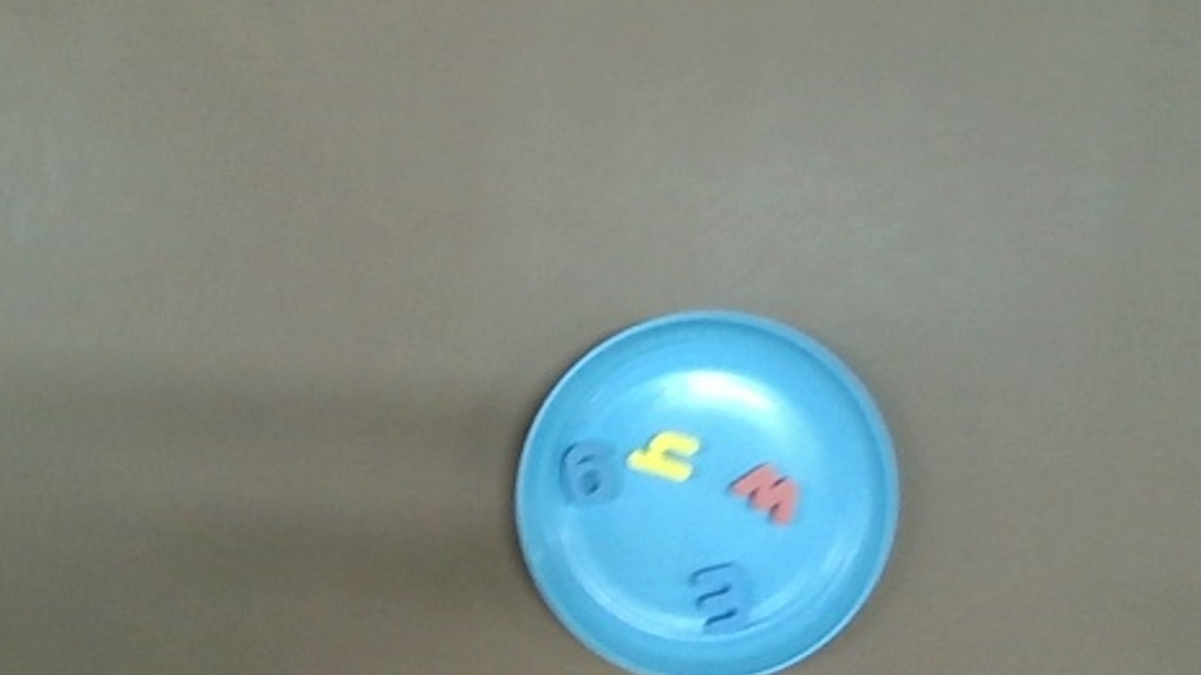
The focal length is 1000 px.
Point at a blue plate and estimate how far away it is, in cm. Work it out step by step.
Location: (704, 483)
Edges: (517, 499), (896, 499)
Size in the image = 896 − 517 = 379 px
Actual size ≈ 19.7 cm
Distance = focal length × actual size ÷ size in the image = 1000 × 19.7 ÷ 379 = 52.0 cm
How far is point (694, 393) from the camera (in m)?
0.533
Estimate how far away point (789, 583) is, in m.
0.538
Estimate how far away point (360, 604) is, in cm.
54.7
